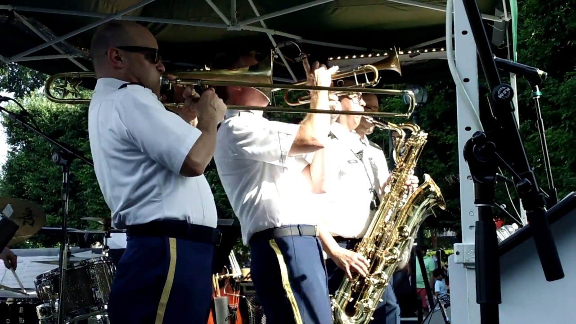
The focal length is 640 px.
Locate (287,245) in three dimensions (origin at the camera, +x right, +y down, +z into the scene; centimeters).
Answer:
(0, 39, 294)

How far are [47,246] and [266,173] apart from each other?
793 inches

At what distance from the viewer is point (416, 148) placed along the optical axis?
4820 millimetres

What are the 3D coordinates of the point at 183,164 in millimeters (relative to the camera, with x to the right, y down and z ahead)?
(-371, 9, 2266)

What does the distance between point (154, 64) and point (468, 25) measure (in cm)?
125

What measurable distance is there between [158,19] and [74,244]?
217 inches

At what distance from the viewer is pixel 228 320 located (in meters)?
5.66

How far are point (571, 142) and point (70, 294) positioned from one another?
807 cm

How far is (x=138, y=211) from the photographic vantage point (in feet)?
7.67

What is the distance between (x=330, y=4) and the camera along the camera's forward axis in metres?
4.05

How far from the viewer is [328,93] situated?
3.45 metres

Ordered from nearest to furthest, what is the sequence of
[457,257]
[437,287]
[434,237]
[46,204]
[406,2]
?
[457,257], [406,2], [437,287], [434,237], [46,204]

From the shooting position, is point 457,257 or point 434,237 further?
point 434,237

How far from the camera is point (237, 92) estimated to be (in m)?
3.17

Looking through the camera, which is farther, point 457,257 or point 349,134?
point 349,134

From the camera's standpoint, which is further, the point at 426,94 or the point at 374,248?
the point at 426,94

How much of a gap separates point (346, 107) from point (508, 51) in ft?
3.52

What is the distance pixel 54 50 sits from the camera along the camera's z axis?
456 centimetres

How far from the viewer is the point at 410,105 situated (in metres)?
3.85

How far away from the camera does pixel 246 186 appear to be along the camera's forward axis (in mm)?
3086

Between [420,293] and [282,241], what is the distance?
30.0 feet

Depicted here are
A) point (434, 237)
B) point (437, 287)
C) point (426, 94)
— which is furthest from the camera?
point (434, 237)

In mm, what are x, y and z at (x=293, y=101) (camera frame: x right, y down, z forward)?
(33, -391, 4109)
